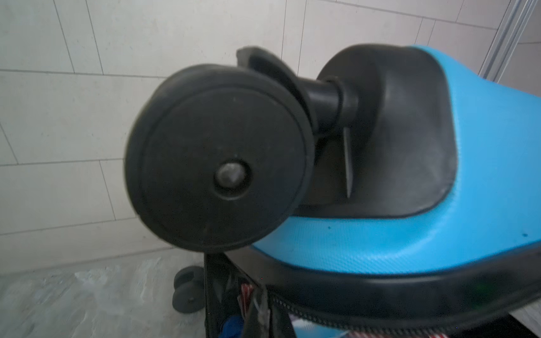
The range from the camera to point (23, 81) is 31 centimetres.
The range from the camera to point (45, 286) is 36 centimetres.
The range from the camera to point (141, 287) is 37 centimetres.
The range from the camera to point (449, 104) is 8 centimetres.
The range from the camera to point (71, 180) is 37 centimetres.
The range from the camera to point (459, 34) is 52 centimetres.
